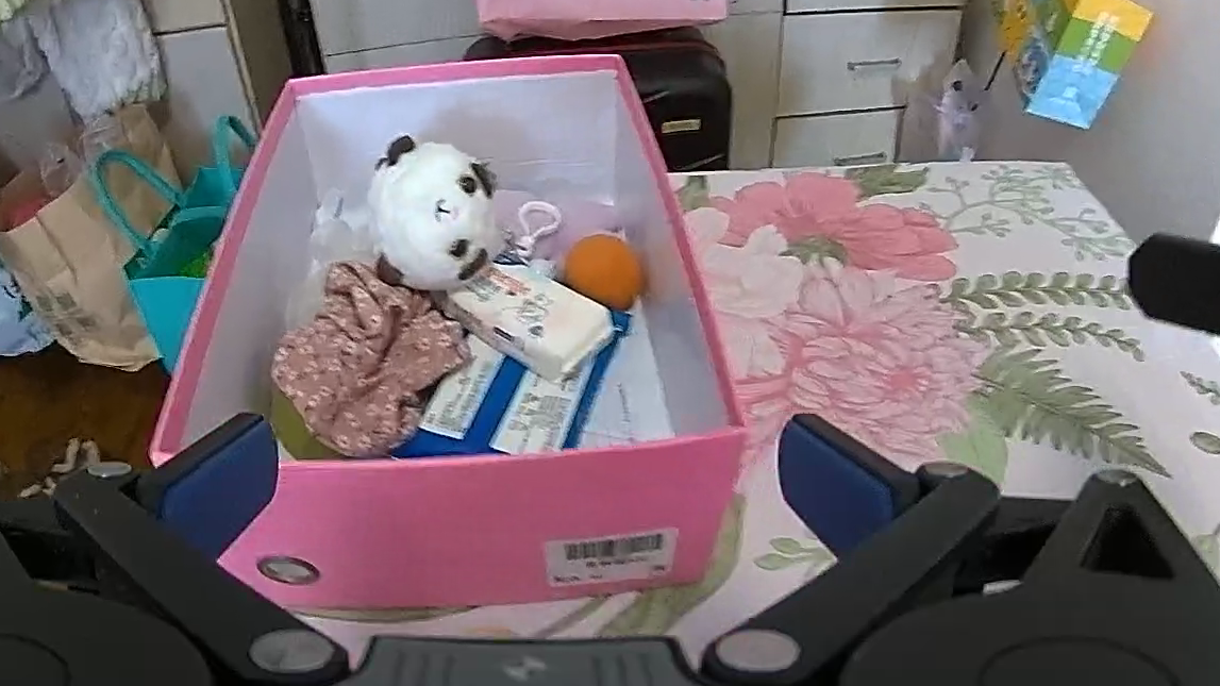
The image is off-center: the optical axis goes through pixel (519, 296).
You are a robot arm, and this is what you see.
- Give me the signed offset of the orange ball from the camera along each of the axes x right, y down, z forward, in inches.
= (1.7, 0.6, 16.5)
- Give three numbers, x, y, z, in inches: the position of the white panda plush relative to the camera, with axes x right, y down, z forward.
= (-1.7, -0.8, 15.0)
